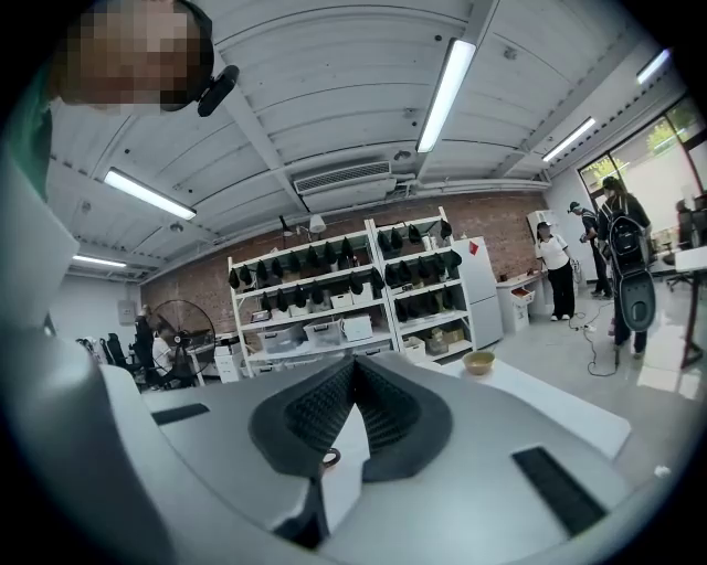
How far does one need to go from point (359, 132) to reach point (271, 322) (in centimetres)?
282.7

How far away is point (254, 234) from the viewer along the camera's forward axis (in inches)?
116.60

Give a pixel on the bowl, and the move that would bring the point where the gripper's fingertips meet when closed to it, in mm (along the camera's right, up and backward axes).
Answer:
(477,361), offset (496, -268, -409)

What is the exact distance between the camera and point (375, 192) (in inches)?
101.40

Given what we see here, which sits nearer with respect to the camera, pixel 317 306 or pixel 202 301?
pixel 317 306

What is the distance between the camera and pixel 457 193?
272.2 centimetres

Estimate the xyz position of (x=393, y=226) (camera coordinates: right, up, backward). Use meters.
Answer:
(0.564, 0.701, -2.138)

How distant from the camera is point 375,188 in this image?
96.42 inches

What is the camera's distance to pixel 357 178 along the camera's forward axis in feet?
7.22

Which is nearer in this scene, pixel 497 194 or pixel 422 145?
pixel 422 145

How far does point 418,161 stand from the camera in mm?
2339

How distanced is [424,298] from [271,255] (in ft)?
7.25

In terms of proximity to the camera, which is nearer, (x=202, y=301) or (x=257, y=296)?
(x=257, y=296)

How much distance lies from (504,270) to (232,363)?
553.9cm

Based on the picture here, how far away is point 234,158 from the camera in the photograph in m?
1.58

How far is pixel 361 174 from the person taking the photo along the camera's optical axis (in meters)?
2.17

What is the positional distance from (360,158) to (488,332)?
3.35 metres

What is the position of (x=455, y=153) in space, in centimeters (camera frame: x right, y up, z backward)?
(181.5, 218.7, -221.7)
